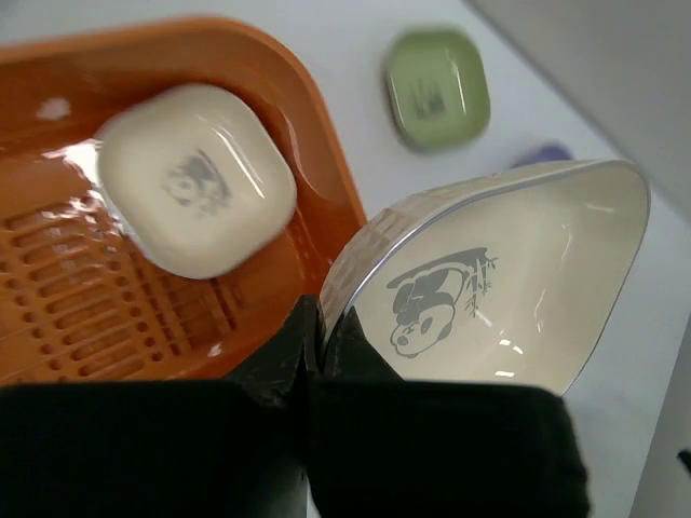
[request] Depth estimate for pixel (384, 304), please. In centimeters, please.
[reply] 16.4cm
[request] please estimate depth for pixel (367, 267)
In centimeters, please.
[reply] 11.9cm
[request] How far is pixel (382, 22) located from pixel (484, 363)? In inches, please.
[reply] 18.7in
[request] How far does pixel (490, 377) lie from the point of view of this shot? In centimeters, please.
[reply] 20.8cm
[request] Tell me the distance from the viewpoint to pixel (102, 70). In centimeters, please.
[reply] 28.1cm
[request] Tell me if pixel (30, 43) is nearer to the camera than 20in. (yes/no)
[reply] Yes
